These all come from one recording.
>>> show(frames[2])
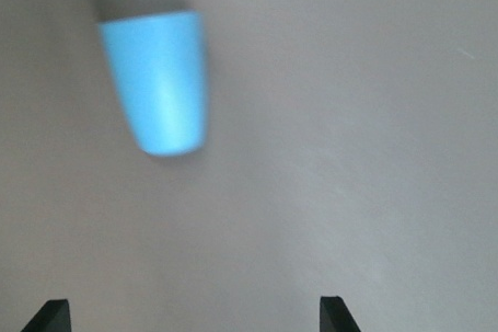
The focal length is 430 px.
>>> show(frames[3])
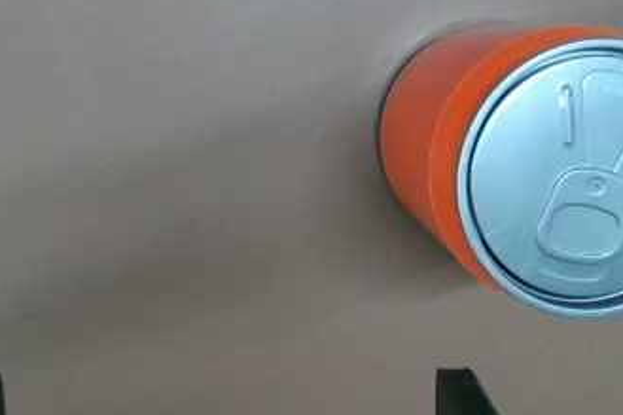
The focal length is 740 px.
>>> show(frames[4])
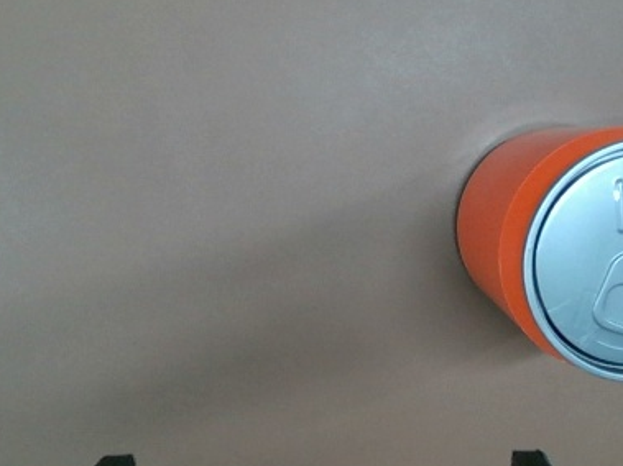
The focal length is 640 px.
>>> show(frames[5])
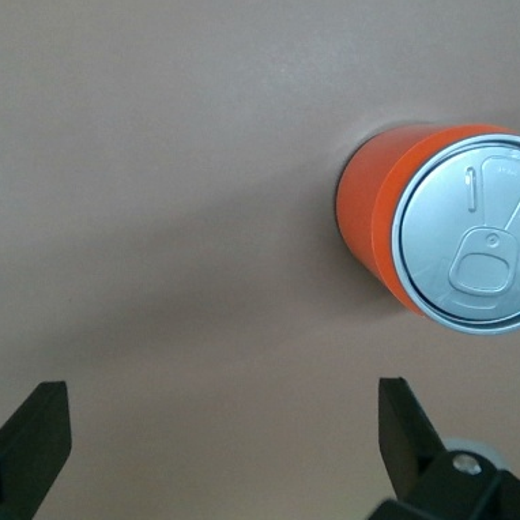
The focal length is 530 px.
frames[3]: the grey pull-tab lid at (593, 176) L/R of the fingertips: Right.
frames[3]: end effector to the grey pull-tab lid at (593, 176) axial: 262 millimetres.
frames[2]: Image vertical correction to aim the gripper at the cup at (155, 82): Up.
